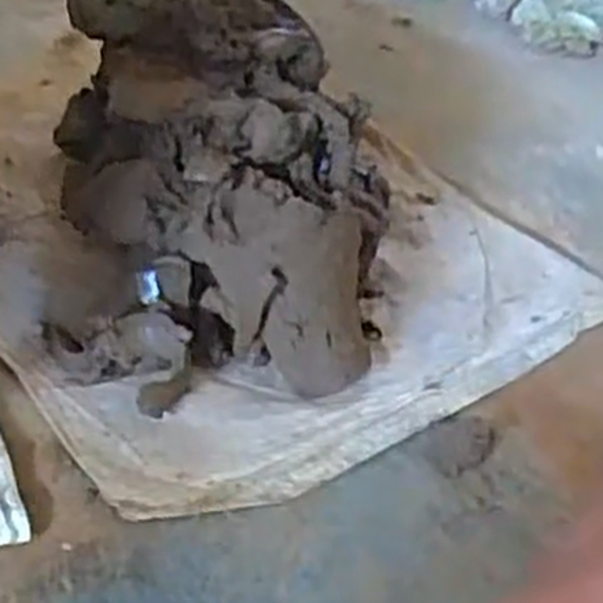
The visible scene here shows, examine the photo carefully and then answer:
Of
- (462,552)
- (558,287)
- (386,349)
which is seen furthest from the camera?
(558,287)

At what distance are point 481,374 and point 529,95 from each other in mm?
457

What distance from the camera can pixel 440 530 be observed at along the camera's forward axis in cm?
64.2

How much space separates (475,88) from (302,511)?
2.020 feet

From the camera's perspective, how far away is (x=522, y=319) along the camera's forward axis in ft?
2.683

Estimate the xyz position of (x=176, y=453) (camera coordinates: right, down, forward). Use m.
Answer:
(-0.082, 0.100, 0.663)

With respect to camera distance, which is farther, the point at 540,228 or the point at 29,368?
the point at 540,228

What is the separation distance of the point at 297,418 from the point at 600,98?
1.961ft

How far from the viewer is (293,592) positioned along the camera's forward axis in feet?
1.962

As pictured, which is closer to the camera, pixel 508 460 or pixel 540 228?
pixel 508 460

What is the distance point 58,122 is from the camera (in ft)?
3.177

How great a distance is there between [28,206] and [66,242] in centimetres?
5.7

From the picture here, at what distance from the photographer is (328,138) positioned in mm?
742

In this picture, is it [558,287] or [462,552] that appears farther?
[558,287]

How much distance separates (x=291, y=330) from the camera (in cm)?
69.3

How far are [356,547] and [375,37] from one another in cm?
73.9

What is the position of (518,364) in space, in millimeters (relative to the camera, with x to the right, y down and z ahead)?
(160, 47, 774)

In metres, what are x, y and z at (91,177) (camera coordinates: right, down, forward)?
(-0.152, -0.089, 0.737)

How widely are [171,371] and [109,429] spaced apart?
6.1cm

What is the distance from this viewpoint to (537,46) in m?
1.189

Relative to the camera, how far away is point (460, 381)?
75.0cm

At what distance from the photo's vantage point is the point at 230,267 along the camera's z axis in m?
0.705

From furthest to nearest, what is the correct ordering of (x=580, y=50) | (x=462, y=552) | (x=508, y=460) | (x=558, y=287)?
(x=580, y=50) > (x=558, y=287) > (x=508, y=460) > (x=462, y=552)
